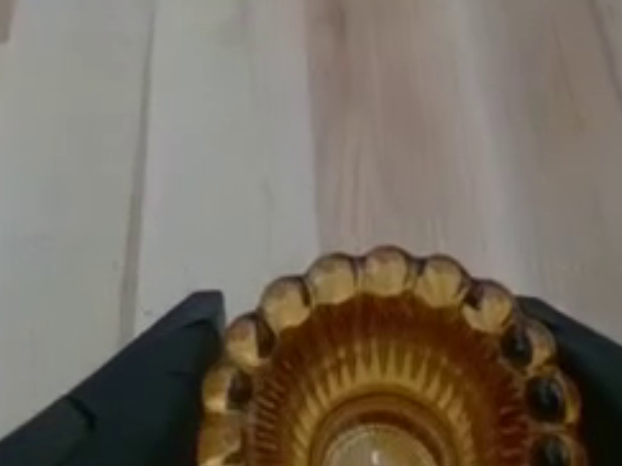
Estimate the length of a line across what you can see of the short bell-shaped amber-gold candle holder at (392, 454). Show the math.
Physical size ≈ 3.7 cm
Edges: (200, 446), (582, 446)
Apparent size = 582 − 200 = 382 px
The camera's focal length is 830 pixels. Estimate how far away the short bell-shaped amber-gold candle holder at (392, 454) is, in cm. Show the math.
Depth = focal length × physical size / apparent size = 830 × 3.7 / 382 = 8.0 cm
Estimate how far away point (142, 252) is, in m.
0.205
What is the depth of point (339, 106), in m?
0.218
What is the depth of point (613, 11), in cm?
22.0
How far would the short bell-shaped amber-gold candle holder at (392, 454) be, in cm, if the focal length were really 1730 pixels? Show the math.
Depth = focal length × physical size / apparent size = 1730 × 3.7 / 382 = 16.8 cm
